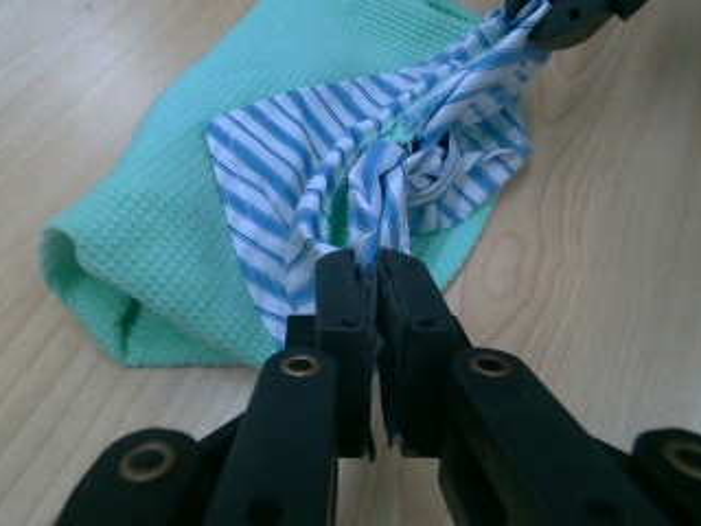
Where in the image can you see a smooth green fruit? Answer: Smooth green fruit not visible
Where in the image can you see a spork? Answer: Spork not visible
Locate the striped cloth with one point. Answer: (366, 165)
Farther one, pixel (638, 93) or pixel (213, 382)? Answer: Pixel (638, 93)
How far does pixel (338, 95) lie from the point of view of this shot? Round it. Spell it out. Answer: Seventeen centimetres
